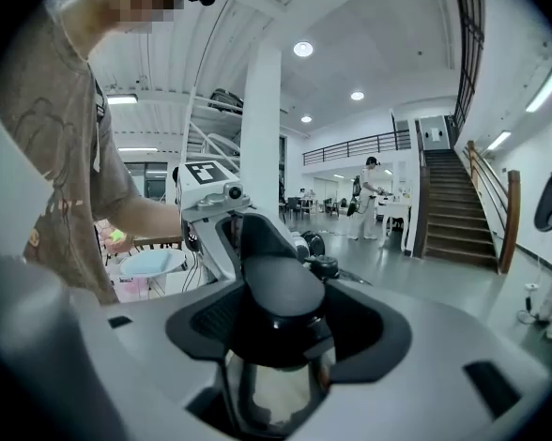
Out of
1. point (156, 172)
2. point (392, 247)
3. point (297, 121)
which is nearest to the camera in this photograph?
point (392, 247)

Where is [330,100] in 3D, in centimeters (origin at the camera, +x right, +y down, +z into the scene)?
(233.1, -516.6, 463.2)

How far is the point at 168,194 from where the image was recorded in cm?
445.5

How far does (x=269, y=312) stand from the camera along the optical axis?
0.077 metres

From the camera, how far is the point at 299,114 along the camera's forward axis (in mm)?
5834

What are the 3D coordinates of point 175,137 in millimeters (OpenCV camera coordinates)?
(-2950, -2318, 3214)

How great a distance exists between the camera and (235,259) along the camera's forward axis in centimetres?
13.2

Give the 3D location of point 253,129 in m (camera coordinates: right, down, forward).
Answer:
(-0.177, -0.695, 0.951)

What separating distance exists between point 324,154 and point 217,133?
6.537 meters

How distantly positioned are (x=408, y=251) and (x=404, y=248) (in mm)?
197

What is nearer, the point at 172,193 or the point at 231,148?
the point at 231,148

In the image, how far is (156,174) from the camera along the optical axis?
4485mm

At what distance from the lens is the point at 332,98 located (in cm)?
449.2

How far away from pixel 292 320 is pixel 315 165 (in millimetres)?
7768

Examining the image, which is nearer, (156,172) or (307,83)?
(307,83)

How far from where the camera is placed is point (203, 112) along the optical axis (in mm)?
965

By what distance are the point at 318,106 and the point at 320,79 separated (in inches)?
64.37

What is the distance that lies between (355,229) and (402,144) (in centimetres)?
493.3

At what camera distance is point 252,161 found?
99.2cm

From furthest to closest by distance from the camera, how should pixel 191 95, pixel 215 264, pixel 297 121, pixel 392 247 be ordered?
pixel 297 121
pixel 392 247
pixel 191 95
pixel 215 264

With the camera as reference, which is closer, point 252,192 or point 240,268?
point 240,268

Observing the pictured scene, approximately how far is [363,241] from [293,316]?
2.870 meters

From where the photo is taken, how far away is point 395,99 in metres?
3.387
